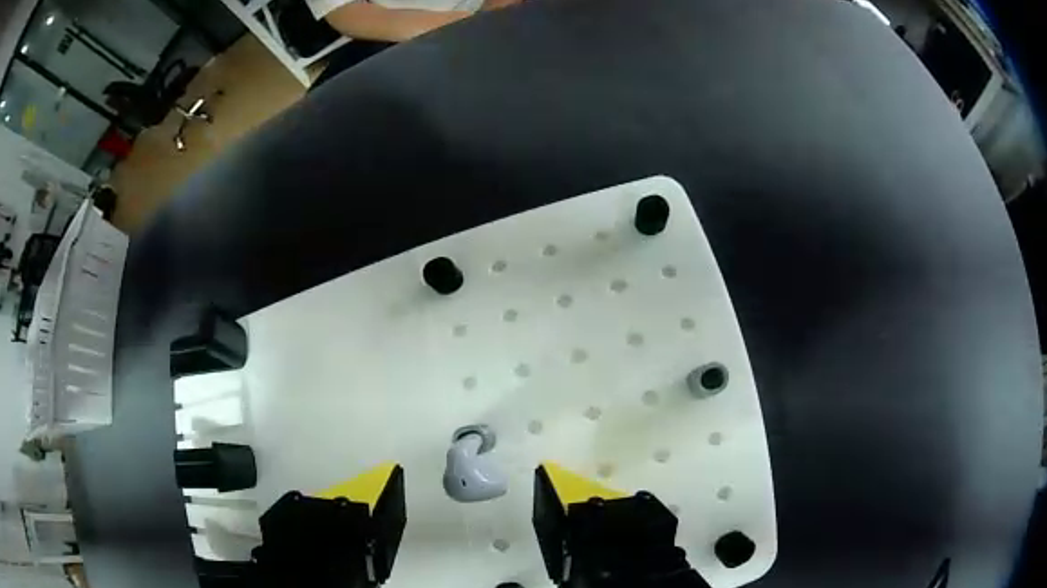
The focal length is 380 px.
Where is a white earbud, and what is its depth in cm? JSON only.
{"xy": [471, 465], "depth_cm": 9.8}
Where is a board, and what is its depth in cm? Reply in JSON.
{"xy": [556, 326], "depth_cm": 13.1}
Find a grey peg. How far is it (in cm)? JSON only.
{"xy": [707, 380], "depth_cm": 10.5}
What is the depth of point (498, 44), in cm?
18.2
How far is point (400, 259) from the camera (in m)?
0.155
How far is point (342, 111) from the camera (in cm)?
20.6
